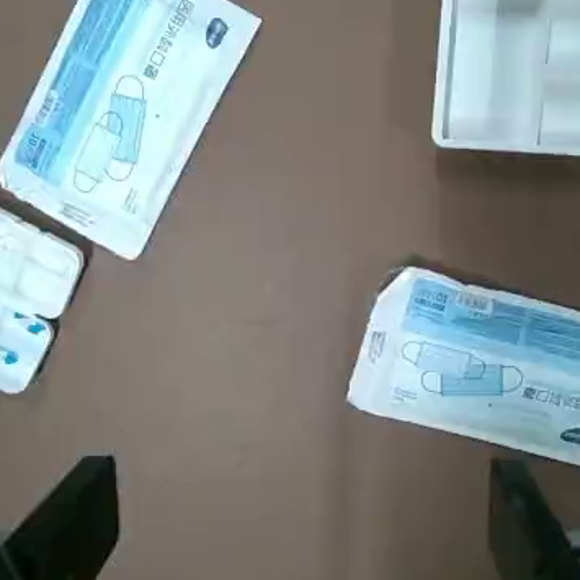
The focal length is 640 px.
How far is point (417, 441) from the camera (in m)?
0.611
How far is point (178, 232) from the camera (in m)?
0.583
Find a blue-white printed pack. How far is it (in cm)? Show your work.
Pixel: (151, 48)
Endpoints: (50, 60), (198, 137)
Size in pixels = sqrt((198 - 50)^2 + (137 - 60)^2) = 167 px
Real size ≈ 14.4 cm
Depth = focal length * real size / size in pixels = 640 * 14.4 / 167 = 55.2 cm
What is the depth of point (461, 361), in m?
0.582
